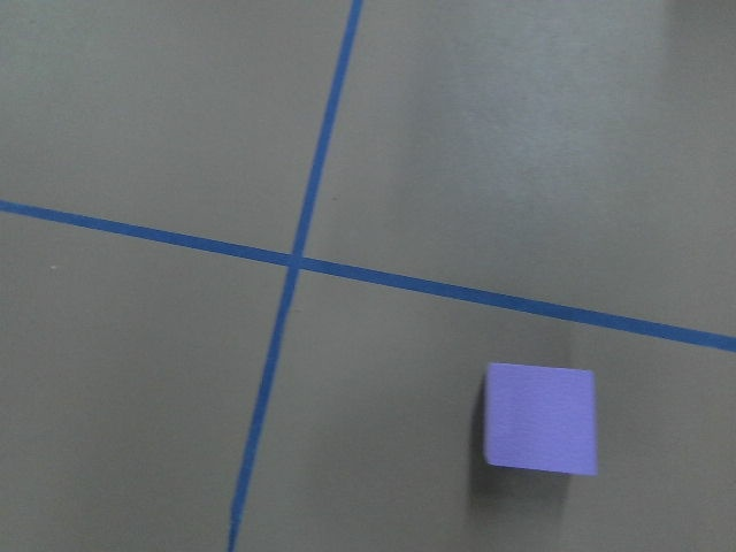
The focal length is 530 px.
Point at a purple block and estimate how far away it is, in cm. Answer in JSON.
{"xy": [539, 420], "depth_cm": 31.3}
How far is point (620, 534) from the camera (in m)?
0.360
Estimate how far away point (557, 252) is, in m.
0.405
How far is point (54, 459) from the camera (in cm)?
42.6
